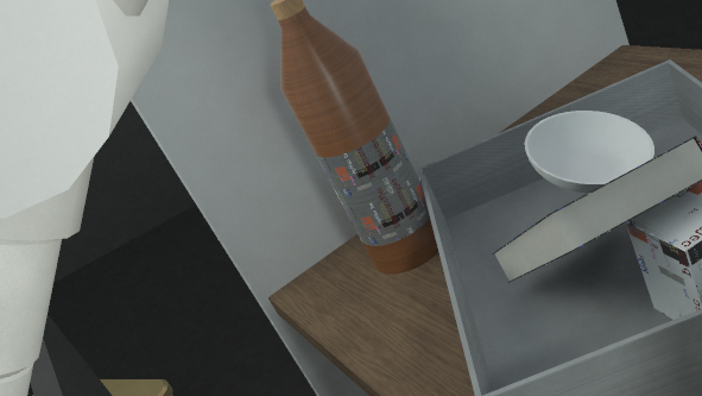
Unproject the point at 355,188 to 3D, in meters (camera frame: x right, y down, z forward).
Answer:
(0.005, -0.010, 0.830)

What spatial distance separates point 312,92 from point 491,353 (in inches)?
11.86

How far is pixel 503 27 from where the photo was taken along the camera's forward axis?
1035 millimetres

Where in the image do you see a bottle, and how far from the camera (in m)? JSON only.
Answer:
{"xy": [354, 139], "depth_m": 0.804}

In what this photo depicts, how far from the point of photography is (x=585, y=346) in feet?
2.11

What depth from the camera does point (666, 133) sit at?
0.87 metres

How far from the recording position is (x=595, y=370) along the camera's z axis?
20.92 inches

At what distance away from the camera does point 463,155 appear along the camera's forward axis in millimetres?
890

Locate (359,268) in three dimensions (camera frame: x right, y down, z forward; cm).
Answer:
(1.0, 8.1, 92.5)

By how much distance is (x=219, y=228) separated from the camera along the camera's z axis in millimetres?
919

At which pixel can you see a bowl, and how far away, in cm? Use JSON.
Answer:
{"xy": [587, 149], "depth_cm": 82.4}

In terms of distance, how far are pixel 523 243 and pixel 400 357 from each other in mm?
178

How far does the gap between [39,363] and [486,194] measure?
1.623ft

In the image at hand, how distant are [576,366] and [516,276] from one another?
0.612 ft

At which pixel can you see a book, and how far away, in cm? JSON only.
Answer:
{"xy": [606, 208], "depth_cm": 56.4}

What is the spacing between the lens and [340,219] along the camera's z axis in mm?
986

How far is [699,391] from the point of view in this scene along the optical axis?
0.54 meters
